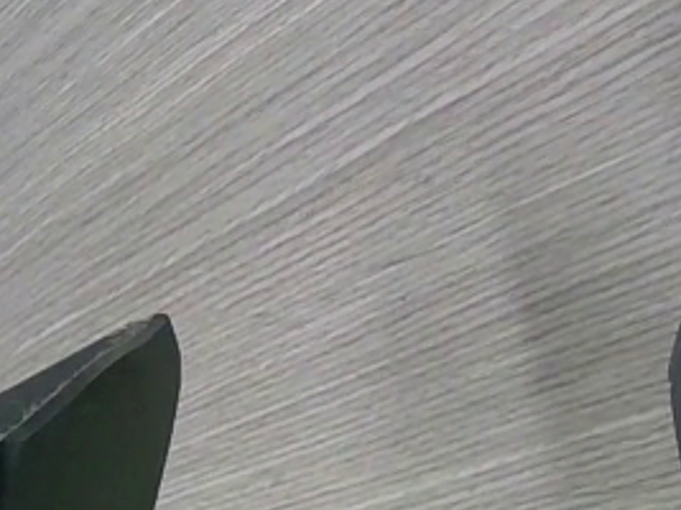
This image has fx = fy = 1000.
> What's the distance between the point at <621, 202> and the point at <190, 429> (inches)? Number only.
5.8
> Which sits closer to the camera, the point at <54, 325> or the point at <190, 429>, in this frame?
point at <190, 429>
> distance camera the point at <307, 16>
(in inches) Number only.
10.7
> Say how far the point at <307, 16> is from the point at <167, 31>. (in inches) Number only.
2.3
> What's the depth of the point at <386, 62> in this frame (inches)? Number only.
9.9
